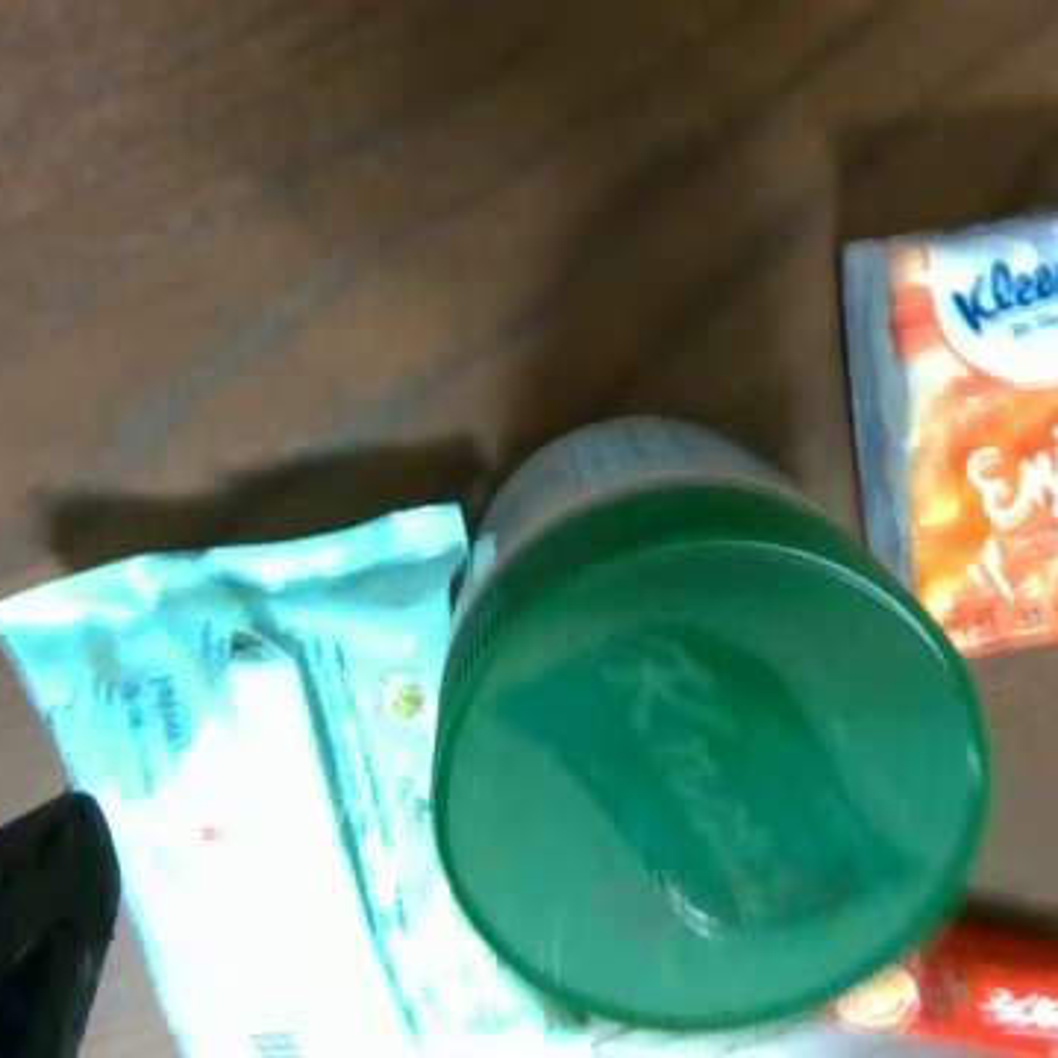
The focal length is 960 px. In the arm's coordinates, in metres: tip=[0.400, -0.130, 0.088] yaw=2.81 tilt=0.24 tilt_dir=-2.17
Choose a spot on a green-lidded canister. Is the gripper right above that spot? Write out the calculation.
Green-lidded canister: at (712, 759)
Spot straight below the gripper: (572, 798)
Error right in the image ≈ 0.016 m
Error up in the image ≈ 0.005 m
Image right, in the arm's axes = (cos(yaw), sin(yaw)) = (cos(2.81), sin(2.81)) = (-0.946, 0.326)
Image up, in the arm's axes = (-sin(yaw), cos(yaw)) = (-0.326, -0.946)
Move = error right · image right + error up · image up = 0.016 · (-0.946, 0.326) + 0.005 · (-0.326, -0.946) = (-0.017, 0.000) m
Target = tip + move = (0.400, -0.130) + (-0.017, 0.000) = (0.383, -0.130) m
Distance to move = √((-0.017)² + 0.000²) = 0.017 m
Lined up (within 0.02 m)? 0.017 < 0.02, so yes
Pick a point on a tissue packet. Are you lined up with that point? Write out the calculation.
Tissue packet: at (1024, 348)
Spot straight below the gripper: (572, 798)
Error right in the image ≈ 0.074 m
Error up in the image ≈ 0.051 m
Image right, in the arm's axes = (cos(yaw), sin(yaw)) = (cos(2.81), sin(2.81)) = (-0.946, 0.326)
Image up, in the arm's axes = (-sin(yaw), cos(yaw)) = (-0.326, -0.946)
Move = error right · image right + error up · image up = 0.074 · (-0.946, 0.326) + 0.051 · (-0.326, -0.946) = (-0.087, -0.024) m
Target = tip + move = (0.400, -0.130) + (-0.087, -0.024) = (0.313, -0.154) m
Distance to move = √((-0.087)² + (-0.024)²) = 0.090 m
Lined up (within 0.02 m)? 0.090 ≥ 0.02, so no
